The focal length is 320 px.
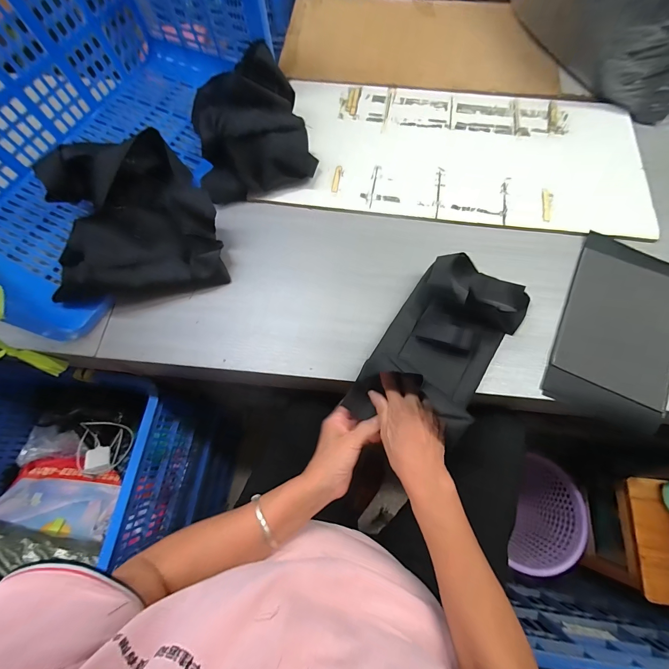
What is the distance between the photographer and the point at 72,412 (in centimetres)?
67.3

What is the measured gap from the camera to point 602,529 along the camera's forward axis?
0.927 m

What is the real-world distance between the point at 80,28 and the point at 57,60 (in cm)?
7.1

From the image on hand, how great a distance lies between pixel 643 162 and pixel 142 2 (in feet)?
3.195

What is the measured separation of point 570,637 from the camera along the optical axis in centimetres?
64.0

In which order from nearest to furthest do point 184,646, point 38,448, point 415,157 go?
point 184,646 → point 415,157 → point 38,448

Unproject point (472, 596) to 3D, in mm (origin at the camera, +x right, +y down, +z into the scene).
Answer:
(138, 262, 317)

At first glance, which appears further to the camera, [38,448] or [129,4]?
[38,448]

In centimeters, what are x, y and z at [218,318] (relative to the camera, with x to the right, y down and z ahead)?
(-18.2, -2.6, 49.9)

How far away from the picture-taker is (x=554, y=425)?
2.616ft

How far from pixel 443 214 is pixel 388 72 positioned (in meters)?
0.369

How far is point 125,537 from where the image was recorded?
1.872 feet

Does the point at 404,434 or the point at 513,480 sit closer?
the point at 404,434

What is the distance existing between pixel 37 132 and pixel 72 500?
2.356 feet

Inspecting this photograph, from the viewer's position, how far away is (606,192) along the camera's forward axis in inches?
21.40

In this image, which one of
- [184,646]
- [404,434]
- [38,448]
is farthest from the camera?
[38,448]

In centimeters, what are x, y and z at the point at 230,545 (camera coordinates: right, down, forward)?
(-11.6, 23.4, 35.2)

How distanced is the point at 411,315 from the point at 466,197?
0.262 meters

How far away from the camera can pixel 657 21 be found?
0.480 m

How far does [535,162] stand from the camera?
1.883ft

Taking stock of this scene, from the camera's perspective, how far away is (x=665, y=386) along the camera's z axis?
1.443ft

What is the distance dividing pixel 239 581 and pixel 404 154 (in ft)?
2.167
